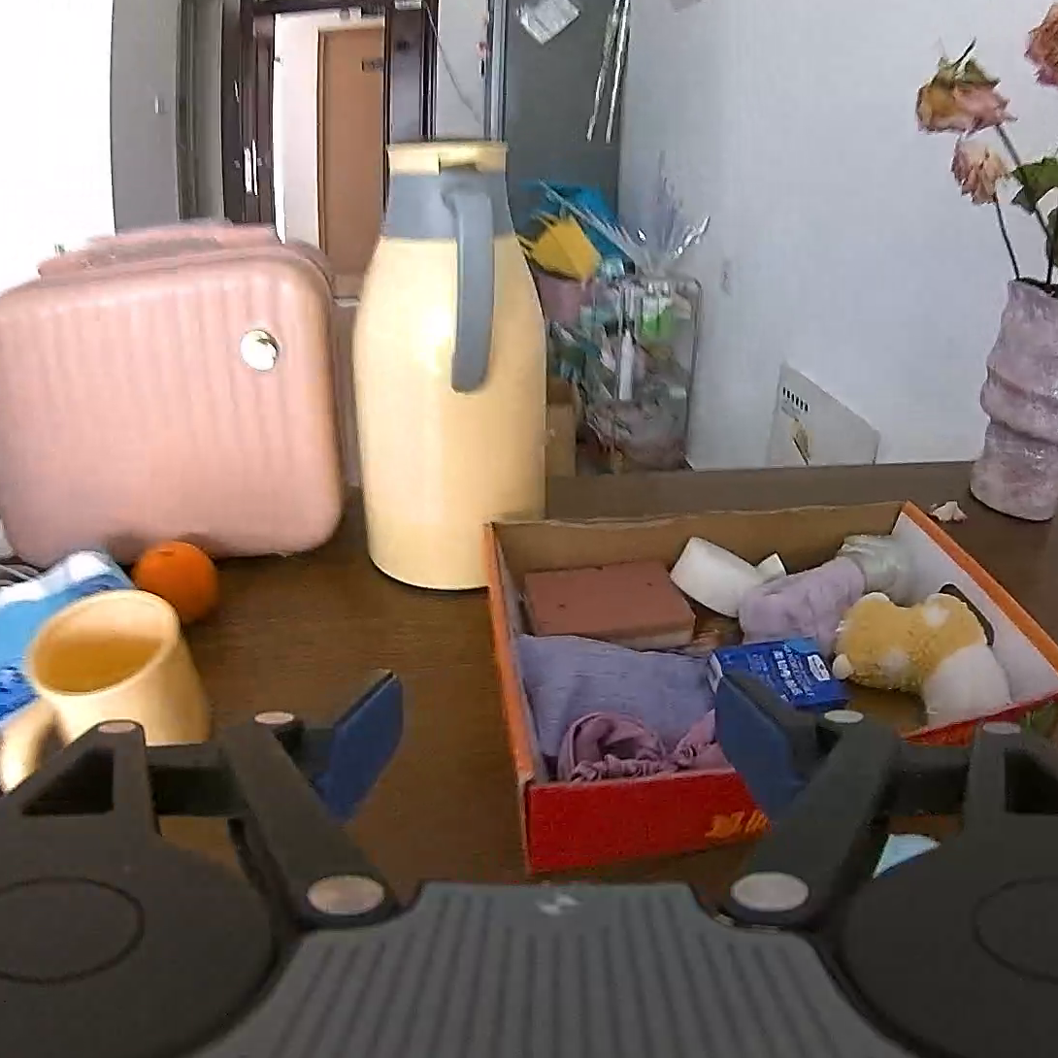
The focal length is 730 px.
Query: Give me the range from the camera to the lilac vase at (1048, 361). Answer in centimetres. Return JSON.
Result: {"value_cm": 58.8}
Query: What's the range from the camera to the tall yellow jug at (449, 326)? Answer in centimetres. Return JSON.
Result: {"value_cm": 43.8}
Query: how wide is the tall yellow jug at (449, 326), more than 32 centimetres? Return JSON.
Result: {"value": false}
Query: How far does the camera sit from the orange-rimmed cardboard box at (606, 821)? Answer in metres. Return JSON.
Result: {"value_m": 0.304}
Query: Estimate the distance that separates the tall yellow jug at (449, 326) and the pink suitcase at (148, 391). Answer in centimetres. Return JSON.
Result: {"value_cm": 22.9}
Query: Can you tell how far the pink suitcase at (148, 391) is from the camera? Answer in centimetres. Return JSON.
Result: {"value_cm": 45.5}
